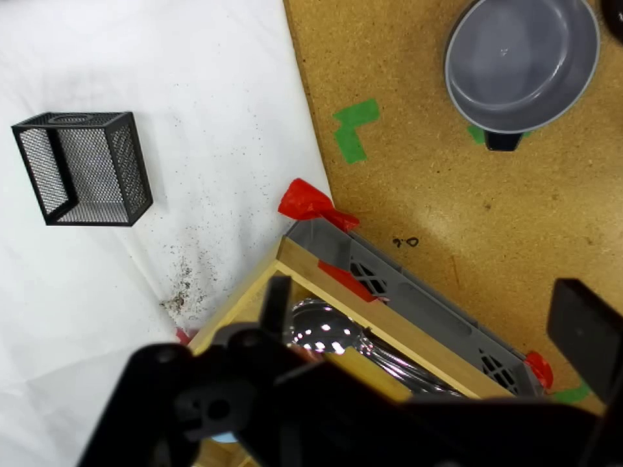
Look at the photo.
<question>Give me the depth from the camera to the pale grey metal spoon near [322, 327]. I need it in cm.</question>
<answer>42.8 centimeters</answer>
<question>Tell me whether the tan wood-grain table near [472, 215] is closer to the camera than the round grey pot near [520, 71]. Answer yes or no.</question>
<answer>no</answer>
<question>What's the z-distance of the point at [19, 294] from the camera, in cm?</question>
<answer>65.4 centimeters</answer>
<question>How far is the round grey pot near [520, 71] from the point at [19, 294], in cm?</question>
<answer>66.8 centimeters</answer>
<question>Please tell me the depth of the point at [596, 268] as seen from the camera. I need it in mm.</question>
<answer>548 millimeters</answer>
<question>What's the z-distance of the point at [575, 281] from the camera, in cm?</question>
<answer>14.6 centimeters</answer>
